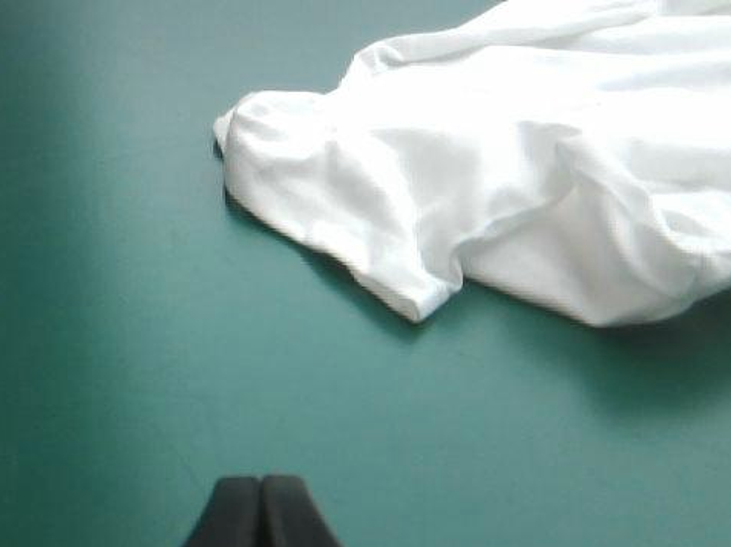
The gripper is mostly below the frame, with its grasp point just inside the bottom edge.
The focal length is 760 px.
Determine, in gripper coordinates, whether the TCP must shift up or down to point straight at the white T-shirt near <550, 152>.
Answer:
up
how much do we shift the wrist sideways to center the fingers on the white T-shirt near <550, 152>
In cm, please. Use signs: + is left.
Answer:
-11.3
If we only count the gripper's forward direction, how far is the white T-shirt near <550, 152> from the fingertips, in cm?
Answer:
19.6
